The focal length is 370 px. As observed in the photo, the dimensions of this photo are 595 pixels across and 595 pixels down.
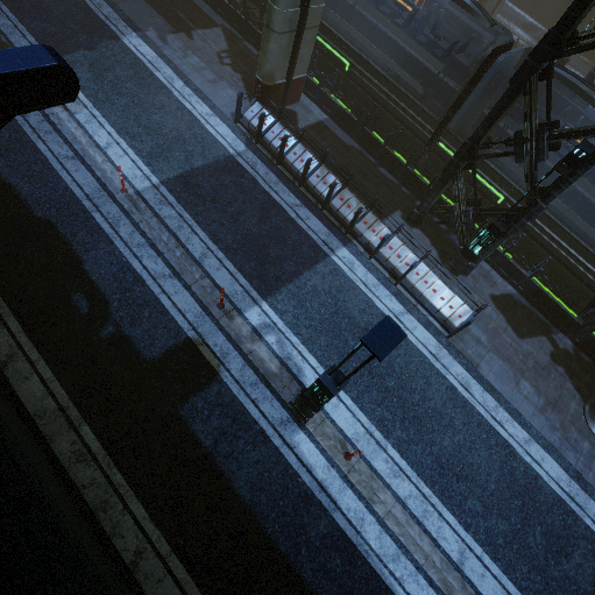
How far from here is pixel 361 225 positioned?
1239 cm

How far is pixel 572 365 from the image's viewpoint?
12311 millimetres

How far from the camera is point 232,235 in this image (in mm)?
11430

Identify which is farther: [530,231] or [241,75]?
[241,75]

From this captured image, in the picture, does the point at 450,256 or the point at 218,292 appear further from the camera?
the point at 450,256

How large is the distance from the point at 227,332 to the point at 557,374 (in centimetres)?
1065

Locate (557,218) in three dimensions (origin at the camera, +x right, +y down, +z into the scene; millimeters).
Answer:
(8978, -2737, 12506)

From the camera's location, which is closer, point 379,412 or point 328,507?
point 328,507

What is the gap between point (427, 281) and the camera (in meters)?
11.8

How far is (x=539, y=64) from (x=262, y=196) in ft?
27.0

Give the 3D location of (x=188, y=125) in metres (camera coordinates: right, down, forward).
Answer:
(-3.87, -6.12, 13.22)

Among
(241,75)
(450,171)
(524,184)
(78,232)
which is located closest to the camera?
(78,232)

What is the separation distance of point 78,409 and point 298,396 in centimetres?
478

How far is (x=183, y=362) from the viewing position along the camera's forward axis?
30.5 feet

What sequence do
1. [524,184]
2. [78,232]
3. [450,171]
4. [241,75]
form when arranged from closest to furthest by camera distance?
[78,232] → [450,171] → [524,184] → [241,75]

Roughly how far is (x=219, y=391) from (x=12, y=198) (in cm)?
771

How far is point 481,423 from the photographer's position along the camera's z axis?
10471mm

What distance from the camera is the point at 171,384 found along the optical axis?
8.98 metres

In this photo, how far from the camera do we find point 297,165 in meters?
13.1

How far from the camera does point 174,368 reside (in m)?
9.17

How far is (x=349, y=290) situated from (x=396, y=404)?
11.8ft

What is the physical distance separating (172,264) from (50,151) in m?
5.26

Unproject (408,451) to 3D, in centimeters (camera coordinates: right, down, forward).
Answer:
(286, 395, 958)
